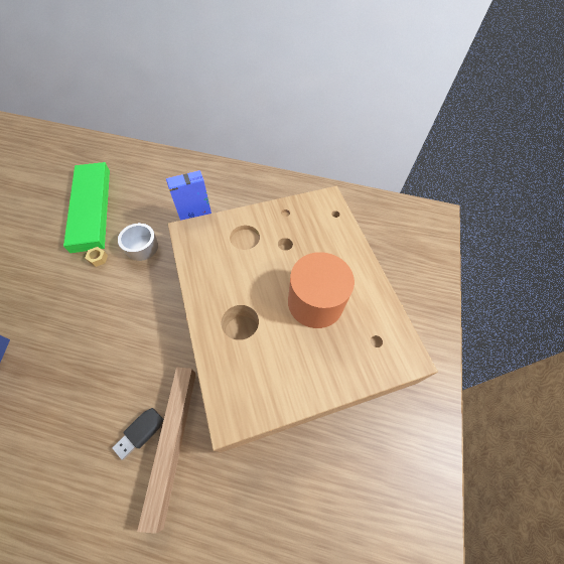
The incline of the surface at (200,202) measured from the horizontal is 90 degrees.
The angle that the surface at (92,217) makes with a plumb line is 90 degrees.
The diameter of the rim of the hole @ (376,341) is 10 mm.
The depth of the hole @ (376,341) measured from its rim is 6 mm.
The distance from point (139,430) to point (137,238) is 187 mm.
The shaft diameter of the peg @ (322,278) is 46 mm.
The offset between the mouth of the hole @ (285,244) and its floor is 10 mm.
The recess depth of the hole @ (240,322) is 24 mm.
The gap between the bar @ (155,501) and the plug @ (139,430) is 4 mm.
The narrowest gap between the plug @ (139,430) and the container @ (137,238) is 144 mm.
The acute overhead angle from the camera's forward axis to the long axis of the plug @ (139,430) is 38 degrees.
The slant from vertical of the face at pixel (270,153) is 0 degrees.
